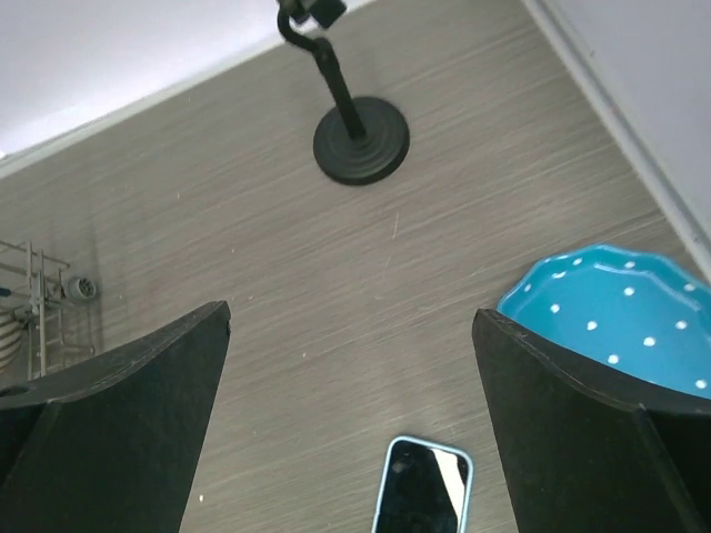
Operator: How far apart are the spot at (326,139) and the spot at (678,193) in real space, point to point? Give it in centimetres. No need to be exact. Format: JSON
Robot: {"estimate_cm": 36}
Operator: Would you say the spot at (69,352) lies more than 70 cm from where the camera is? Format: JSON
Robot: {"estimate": false}
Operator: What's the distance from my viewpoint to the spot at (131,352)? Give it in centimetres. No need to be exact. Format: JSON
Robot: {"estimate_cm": 10}
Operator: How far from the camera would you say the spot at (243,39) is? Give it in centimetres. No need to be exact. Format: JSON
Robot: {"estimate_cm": 61}
